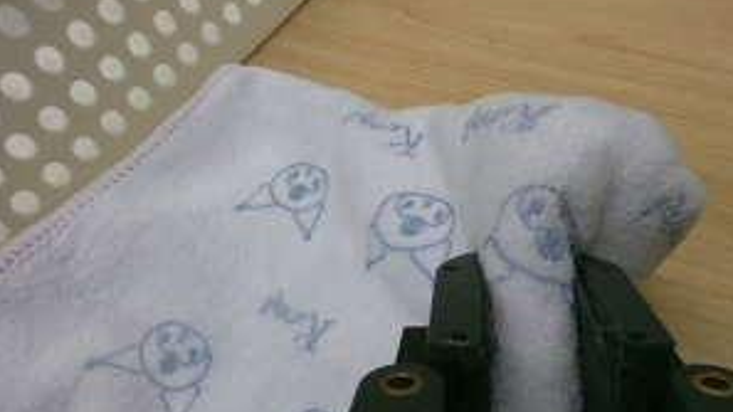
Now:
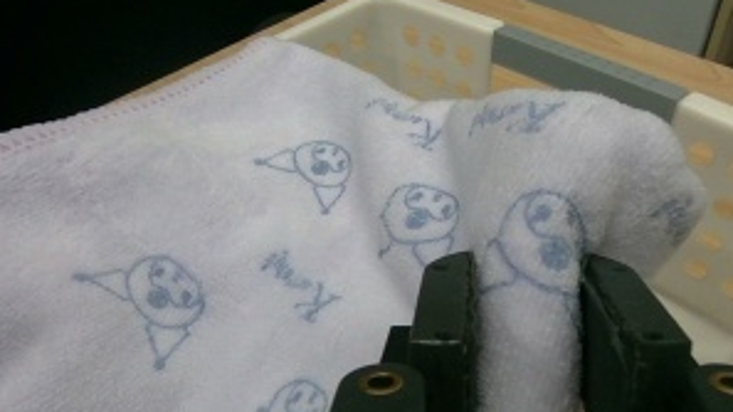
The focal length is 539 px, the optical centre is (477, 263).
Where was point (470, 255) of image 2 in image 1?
moved
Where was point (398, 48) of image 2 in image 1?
out of view
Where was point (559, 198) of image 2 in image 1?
moved
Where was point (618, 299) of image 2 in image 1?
on the gripper
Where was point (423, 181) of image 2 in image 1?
moved
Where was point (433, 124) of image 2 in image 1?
moved
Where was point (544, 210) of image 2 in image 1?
moved
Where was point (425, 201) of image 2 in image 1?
moved
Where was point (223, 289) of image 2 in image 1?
moved
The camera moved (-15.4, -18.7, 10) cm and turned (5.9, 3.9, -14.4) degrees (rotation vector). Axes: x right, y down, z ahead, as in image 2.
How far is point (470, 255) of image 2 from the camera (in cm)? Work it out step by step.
Match in image 1: it moved, so can't triangulate
Depth by eye: about 10.1 cm
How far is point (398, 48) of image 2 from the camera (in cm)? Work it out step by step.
Match in image 1: out of view, so can't triangulate
Depth by eye: about 24.4 cm
